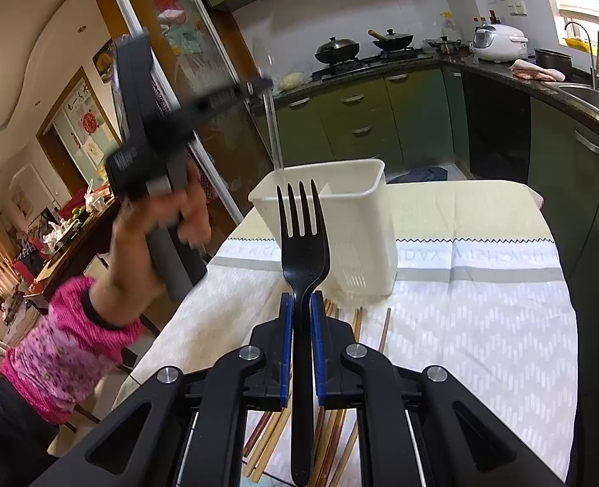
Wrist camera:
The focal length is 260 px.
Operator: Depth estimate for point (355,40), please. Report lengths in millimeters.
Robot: approximately 1543 millimeters
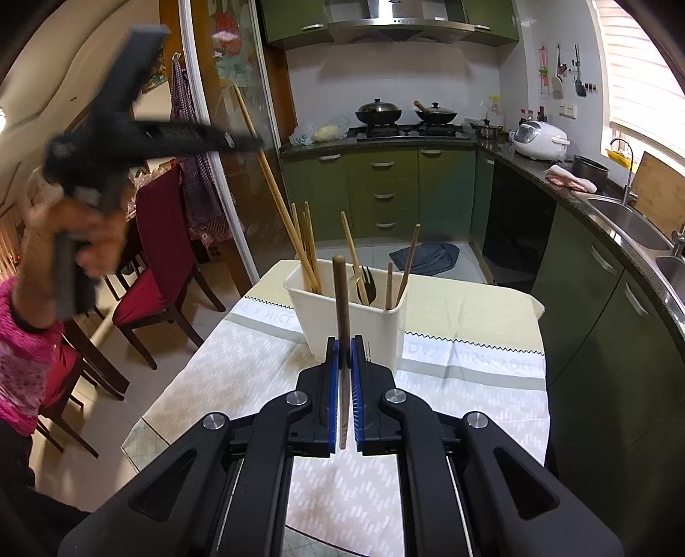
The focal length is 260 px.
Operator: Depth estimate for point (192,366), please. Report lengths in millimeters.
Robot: approximately 425 millimeters
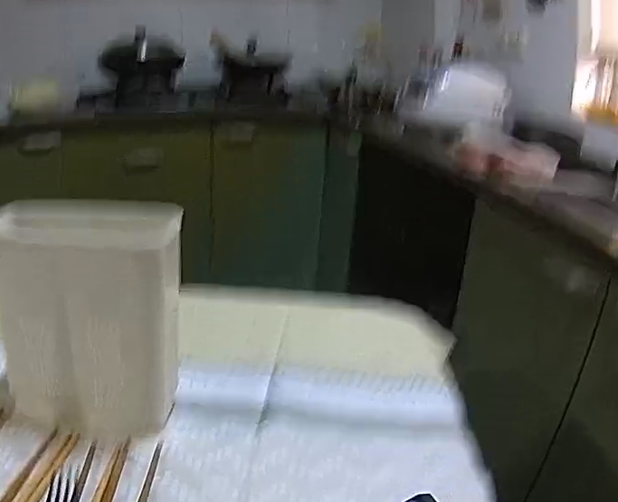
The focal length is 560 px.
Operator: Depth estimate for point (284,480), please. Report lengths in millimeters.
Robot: approximately 351 millimeters
